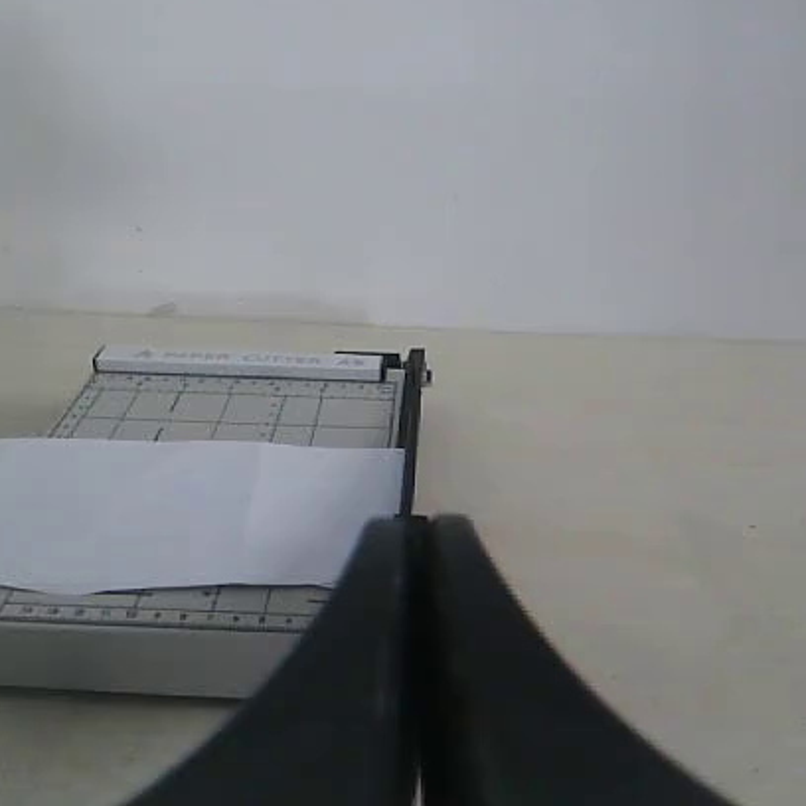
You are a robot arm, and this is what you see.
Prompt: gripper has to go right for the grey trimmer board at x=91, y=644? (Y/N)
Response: N

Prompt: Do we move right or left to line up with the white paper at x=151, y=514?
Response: left

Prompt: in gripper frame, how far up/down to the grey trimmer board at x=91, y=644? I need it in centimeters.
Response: down: 17.0 cm

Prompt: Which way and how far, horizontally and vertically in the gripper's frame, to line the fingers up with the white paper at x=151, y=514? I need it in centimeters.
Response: left: 11.5 cm, then down: 15.5 cm

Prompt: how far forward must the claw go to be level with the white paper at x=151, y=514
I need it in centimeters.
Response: 27.8 cm

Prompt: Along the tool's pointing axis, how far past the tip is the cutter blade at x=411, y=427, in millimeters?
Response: 355 mm

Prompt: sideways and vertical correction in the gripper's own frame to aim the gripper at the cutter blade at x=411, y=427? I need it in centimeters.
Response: right: 0.1 cm, then down: 15.1 cm

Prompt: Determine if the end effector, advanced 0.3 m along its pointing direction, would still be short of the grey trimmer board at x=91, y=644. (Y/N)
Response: N

